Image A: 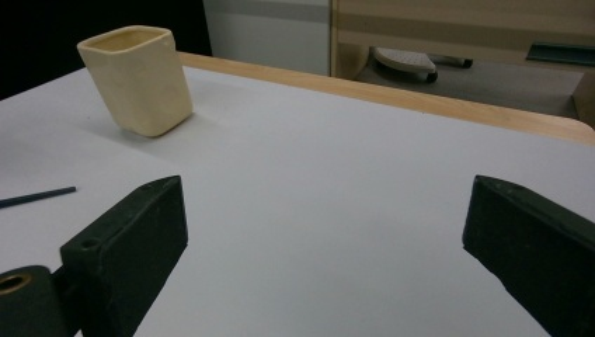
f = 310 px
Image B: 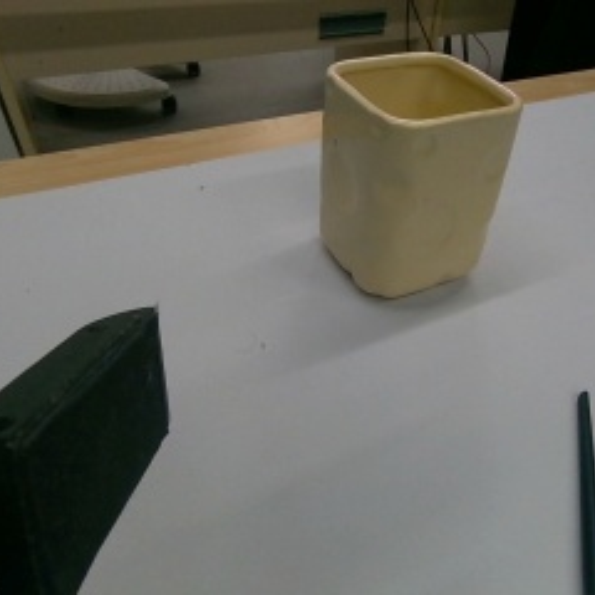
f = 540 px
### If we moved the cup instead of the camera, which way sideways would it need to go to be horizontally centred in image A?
right

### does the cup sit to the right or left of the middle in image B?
right

